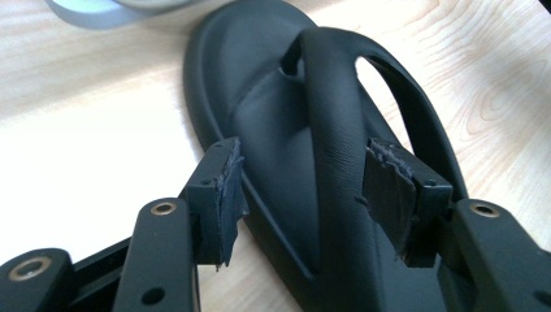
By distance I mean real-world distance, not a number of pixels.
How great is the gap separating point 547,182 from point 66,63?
0.388 metres

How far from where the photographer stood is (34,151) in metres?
0.133

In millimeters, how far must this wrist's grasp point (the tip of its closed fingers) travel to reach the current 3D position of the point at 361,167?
32

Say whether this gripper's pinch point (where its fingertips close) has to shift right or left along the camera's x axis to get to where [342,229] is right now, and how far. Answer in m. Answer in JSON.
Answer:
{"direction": "right", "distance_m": 0.019}

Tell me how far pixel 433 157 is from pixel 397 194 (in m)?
0.093

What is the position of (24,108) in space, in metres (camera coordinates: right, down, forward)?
(-0.124, -0.023, 0.138)

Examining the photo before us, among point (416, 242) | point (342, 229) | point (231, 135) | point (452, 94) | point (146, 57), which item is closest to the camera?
point (416, 242)

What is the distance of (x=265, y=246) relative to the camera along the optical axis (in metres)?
0.139

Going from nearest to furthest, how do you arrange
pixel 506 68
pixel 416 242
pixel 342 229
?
pixel 416 242, pixel 342 229, pixel 506 68

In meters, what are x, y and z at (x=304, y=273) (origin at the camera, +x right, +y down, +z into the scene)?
(0.013, 0.054, 0.129)

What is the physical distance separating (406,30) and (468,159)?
13.0 cm

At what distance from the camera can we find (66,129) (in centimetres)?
14.1

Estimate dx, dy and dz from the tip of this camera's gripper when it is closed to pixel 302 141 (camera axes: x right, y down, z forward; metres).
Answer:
(0.006, -0.011, 0.055)

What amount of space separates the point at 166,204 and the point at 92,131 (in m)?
0.101

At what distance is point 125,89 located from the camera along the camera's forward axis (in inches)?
6.21

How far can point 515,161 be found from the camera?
0.833 ft

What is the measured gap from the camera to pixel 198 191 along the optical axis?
74mm

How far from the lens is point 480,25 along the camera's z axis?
31.4 centimetres

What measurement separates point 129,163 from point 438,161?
0.550 ft

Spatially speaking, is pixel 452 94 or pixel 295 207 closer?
pixel 295 207

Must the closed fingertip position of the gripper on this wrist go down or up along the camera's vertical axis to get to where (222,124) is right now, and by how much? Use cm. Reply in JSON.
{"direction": "up", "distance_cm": 1.9}

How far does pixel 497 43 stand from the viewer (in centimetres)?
31.3

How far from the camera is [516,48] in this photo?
12.76 inches

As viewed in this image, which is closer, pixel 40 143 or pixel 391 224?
pixel 391 224

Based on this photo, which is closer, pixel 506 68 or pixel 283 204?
pixel 283 204

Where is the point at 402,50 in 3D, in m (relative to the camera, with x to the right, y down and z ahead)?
(0.114, -0.095, 0.252)

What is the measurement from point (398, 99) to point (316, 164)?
0.238 feet
